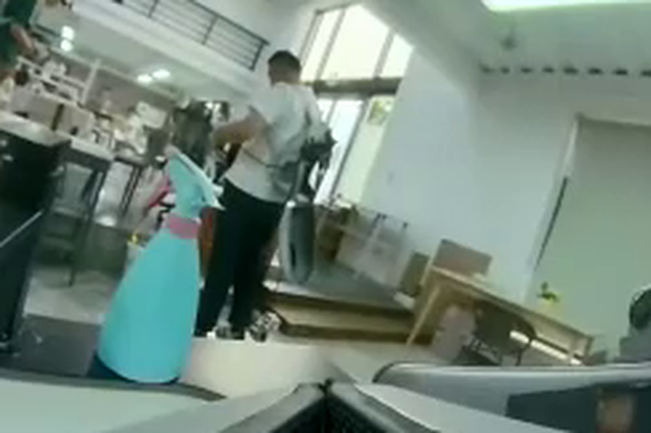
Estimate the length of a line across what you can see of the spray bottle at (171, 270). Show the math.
Actual span ≈ 6.3 cm
Edge pixels: (133, 257), (201, 280)
Apparent span = sqrt((201 - 133)^2 + (280 - 257)^2) = 72 px
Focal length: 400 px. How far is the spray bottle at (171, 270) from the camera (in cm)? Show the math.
Distance = focal length * actual span / apparent span = 400 * 6.3 / 72 = 35.0 cm
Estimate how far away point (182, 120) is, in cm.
327.8
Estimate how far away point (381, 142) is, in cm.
503.6
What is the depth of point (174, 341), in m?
0.33
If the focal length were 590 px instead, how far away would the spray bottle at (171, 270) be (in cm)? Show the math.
Distance = focal length * actual span / apparent span = 590 * 6.3 / 72 = 51.6 cm
